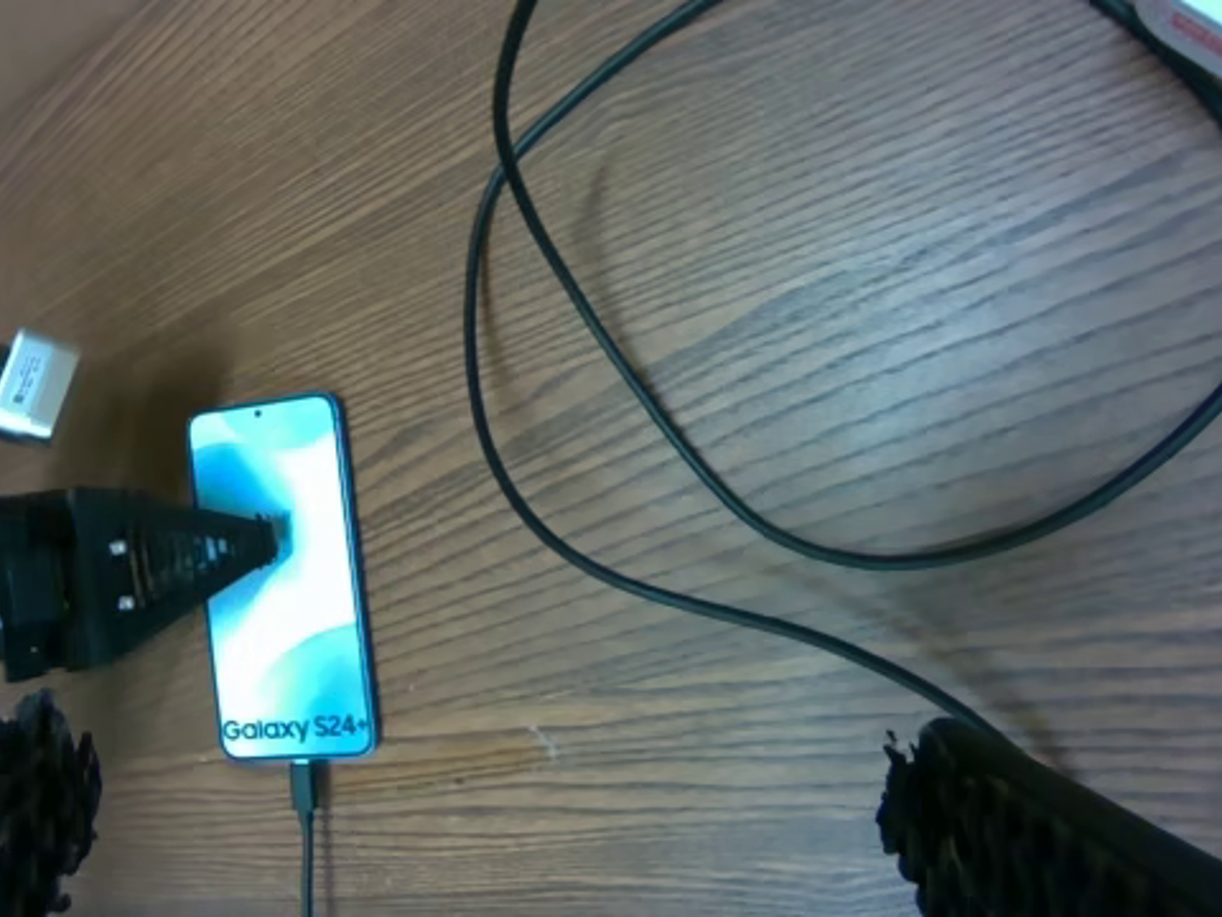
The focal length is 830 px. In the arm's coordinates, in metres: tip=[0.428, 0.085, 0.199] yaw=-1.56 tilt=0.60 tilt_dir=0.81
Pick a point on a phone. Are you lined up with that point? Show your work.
Phone: at (296, 699)
Spot straight below the gripper: (782, 547)
Offset right in the image ≈ -0.208 m
Offset up in the image ≈ -0.081 m
Image right, in the arm's axes = (cos(yaw), sin(yaw)) = (cos(-1.56), sin(-1.56)) = (0.011, -1.000)
Image up, in the arm's axes = (-sin(yaw), cos(yaw)) = (1.000, 0.011)
Move = offset right × image right + offset up × image up = -0.208 × (0.011, -1.000) + (-0.081) × (1.000, 0.011) = (-0.083, 0.207) m
New position = tip + move = (0.428, 0.085) + (-0.083, 0.207) = (0.345, 0.292) m
Length of the move = √((-0.083)² + 0.207²) = 0.223 m
Lined up (within 0.02 m)? 0.223 ≥ 0.02, so no
